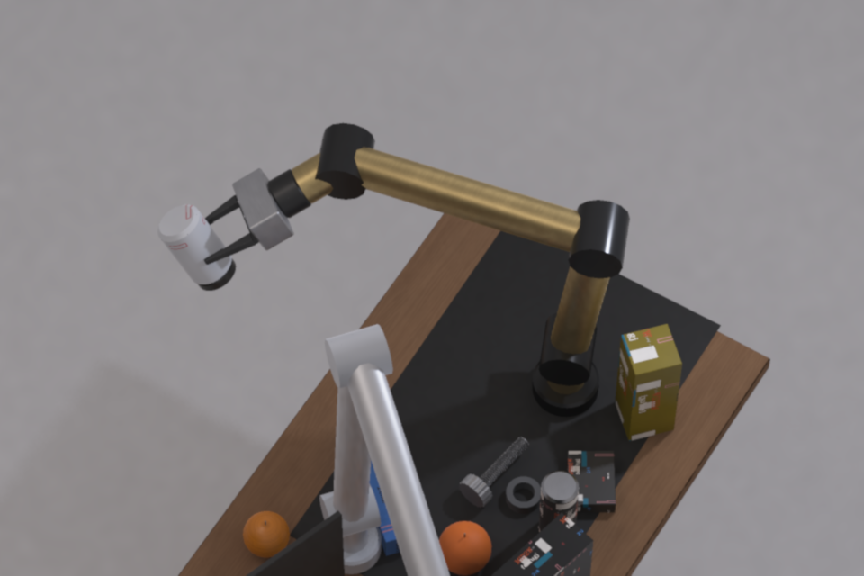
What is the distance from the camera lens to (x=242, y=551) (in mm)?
5110

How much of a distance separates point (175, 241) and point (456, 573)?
61.8 cm

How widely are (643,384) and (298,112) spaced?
1683 millimetres

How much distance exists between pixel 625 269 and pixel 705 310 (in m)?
0.164

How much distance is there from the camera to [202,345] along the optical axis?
6333mm

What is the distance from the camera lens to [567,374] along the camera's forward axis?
512.8 cm

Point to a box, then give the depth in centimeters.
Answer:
(593,480), 513.9 centimeters

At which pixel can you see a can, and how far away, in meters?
(558, 497), 5.003 meters

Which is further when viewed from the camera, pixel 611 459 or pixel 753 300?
pixel 753 300

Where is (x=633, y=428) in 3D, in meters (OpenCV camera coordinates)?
(0.291, 0.204, 5.172)

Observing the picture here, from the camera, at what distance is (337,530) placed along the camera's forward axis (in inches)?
184.12

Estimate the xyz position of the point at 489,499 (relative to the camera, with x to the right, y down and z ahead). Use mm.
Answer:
(82, 303, 5124)

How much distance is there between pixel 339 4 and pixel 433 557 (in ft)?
8.149

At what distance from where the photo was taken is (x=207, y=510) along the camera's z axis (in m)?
6.163

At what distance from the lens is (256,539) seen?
5060mm

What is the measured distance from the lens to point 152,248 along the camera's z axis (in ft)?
21.115

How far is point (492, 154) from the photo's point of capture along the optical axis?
6541 mm

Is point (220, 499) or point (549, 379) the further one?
point (220, 499)

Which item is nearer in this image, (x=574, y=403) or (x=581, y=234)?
(x=581, y=234)
